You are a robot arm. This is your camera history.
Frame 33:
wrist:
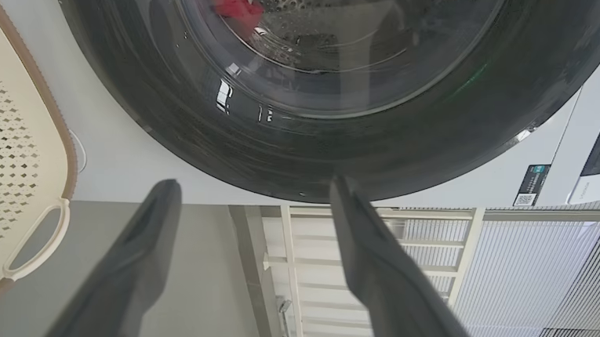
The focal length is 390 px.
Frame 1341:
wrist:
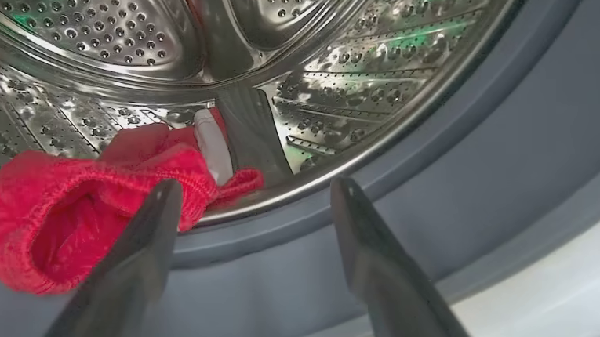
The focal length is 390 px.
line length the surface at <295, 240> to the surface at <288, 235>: 0.5 cm.
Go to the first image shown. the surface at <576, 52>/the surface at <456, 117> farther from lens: The surface at <456, 117>.
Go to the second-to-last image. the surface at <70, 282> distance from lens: 64.3 cm.
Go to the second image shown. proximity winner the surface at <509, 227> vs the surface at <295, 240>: The surface at <509, 227>.
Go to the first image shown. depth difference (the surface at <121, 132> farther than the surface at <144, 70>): 10.1 cm.
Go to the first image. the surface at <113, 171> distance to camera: 50.1 cm.
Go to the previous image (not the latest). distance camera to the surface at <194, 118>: 38.8 cm.
